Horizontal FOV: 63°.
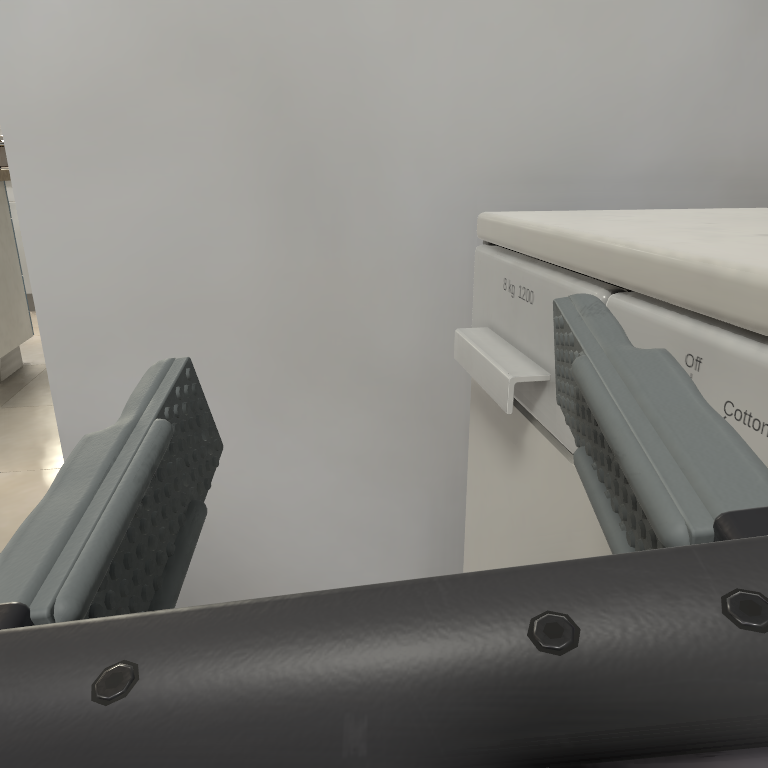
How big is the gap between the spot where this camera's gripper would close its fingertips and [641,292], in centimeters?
17.4

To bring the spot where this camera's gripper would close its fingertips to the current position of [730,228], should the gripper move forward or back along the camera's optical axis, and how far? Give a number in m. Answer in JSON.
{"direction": "forward", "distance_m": 0.196}

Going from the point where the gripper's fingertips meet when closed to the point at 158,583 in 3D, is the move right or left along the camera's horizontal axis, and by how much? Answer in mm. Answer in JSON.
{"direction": "left", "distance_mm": 40}

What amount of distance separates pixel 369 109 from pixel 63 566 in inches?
20.03

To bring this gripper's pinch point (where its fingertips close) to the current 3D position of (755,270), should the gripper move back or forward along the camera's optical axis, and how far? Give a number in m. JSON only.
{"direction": "forward", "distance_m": 0.057}

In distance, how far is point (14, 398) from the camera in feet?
8.411

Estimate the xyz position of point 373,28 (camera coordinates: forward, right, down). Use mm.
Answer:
(510, -9, -291)

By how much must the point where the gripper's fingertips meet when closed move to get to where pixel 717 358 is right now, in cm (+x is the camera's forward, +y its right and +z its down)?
(7.1, 12.2, -0.8)

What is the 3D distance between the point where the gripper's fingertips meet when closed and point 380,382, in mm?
456

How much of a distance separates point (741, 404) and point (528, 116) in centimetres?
41.6

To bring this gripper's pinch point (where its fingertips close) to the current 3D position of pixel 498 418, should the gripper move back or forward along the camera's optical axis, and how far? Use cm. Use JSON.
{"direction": "forward", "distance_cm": 32.6}

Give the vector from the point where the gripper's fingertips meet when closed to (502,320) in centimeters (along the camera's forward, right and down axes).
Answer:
(29.3, 8.6, -4.4)

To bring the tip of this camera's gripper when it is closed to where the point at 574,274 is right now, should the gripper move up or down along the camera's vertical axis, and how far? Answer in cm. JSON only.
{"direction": "up", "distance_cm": 6.1}

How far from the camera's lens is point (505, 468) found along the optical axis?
470 millimetres

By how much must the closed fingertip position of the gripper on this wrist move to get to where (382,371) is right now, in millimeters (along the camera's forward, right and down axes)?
(453, 0, -11)

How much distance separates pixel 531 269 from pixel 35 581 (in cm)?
34.8

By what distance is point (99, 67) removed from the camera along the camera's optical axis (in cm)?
48.8

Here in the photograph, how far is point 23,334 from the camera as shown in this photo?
2.904m

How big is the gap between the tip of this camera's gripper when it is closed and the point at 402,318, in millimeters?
443

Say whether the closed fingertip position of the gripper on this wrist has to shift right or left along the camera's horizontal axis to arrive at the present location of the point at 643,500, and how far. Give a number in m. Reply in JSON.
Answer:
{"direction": "right", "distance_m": 0.038}
